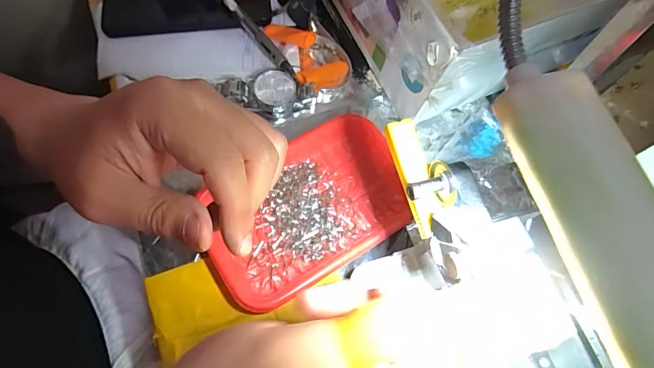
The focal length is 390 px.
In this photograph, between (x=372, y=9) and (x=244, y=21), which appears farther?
(x=244, y=21)

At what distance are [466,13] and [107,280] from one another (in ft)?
1.318

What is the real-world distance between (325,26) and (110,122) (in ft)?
0.956

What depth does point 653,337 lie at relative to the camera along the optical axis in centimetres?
7.5

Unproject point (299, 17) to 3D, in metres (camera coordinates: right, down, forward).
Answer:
(-0.030, -0.176, 0.416)

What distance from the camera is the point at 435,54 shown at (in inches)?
10.71

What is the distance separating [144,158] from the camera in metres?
0.188

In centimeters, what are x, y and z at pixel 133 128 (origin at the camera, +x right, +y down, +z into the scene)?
(-8.7, -2.5, 17.7)

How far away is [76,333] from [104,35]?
0.276 metres

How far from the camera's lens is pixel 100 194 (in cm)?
17.8

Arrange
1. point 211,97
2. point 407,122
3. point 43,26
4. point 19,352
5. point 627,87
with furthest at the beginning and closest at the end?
point 43,26, point 627,87, point 19,352, point 407,122, point 211,97

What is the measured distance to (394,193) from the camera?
0.339 m

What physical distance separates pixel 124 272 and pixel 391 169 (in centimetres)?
25.6

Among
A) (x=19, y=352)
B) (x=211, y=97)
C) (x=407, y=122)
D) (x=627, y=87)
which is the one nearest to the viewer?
(x=211, y=97)

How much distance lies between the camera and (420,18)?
0.897 feet

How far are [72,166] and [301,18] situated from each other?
11.78 inches

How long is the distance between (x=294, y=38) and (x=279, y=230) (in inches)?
7.92

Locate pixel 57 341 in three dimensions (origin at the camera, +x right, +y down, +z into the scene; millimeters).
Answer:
(-206, 121, 301)

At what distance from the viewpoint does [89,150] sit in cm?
18.0

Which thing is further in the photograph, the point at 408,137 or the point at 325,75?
the point at 325,75

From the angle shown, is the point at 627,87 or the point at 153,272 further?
the point at 627,87

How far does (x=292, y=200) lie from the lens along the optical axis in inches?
12.62

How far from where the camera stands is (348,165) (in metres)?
0.347
